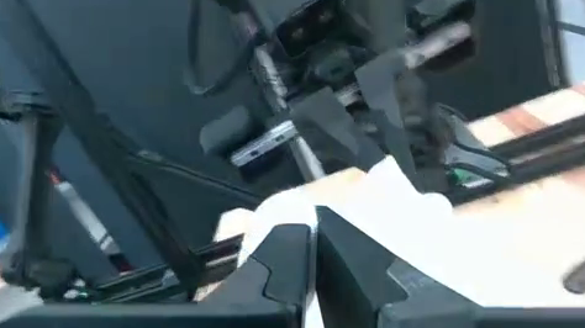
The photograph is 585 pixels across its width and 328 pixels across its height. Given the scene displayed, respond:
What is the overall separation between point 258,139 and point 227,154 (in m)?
0.02

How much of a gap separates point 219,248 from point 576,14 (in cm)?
118.8

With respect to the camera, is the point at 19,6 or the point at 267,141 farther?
the point at 19,6

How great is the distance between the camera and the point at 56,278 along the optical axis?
2.020 feet

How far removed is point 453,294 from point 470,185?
18.83 inches

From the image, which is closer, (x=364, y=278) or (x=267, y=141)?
(x=364, y=278)

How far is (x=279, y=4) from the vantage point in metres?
0.21

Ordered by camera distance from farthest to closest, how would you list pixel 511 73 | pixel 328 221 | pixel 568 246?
pixel 511 73 > pixel 568 246 > pixel 328 221

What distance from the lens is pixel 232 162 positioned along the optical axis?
25.5cm

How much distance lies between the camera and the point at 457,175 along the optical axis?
0.52 metres

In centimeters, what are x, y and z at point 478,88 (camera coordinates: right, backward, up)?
(57.1, -126.2, 23.6)

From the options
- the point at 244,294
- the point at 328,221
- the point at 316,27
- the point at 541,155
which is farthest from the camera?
the point at 541,155

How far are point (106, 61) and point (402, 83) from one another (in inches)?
44.04

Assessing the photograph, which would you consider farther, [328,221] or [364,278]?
[328,221]

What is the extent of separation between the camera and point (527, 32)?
118.7 cm

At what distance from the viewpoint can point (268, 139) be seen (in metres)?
0.26

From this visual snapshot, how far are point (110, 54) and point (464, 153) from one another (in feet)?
3.30

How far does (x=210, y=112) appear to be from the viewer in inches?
46.31

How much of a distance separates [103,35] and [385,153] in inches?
44.02

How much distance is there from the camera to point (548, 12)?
45.38 inches

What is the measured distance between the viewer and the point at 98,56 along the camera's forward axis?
1125 mm

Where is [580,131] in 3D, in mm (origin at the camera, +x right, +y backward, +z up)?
(355, -512, 41)

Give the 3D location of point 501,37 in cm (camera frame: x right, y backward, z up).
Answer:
(61.3, -119.8, 37.3)
